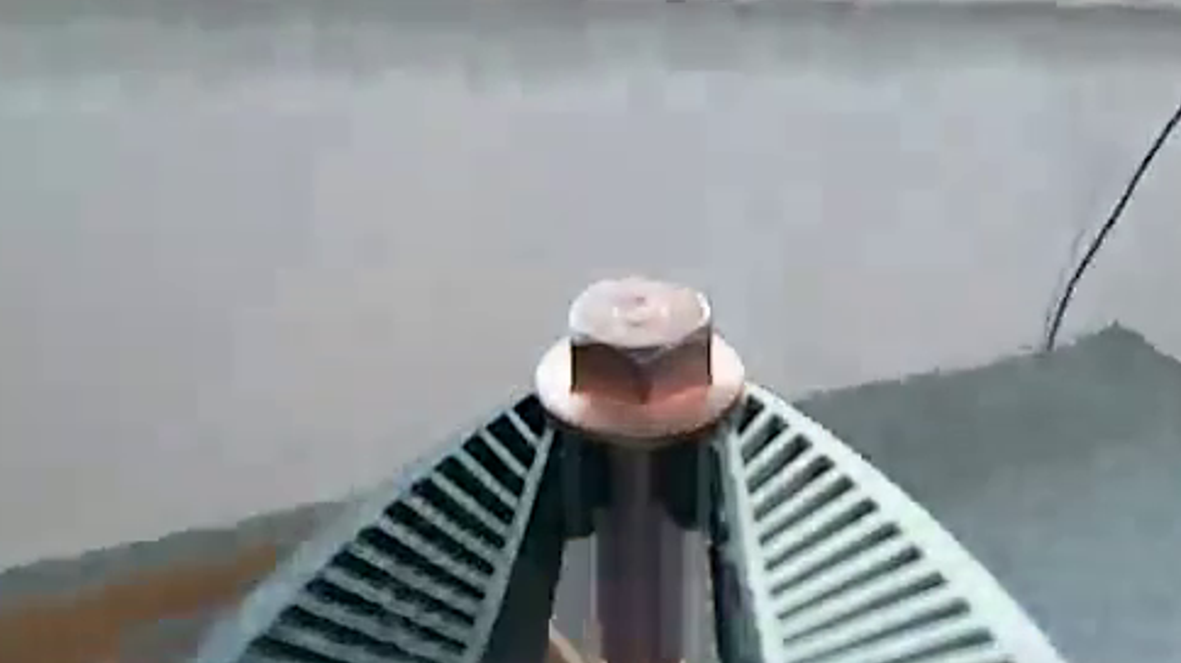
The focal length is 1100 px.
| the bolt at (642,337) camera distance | 4.7 in |
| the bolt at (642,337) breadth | 0.6 in |
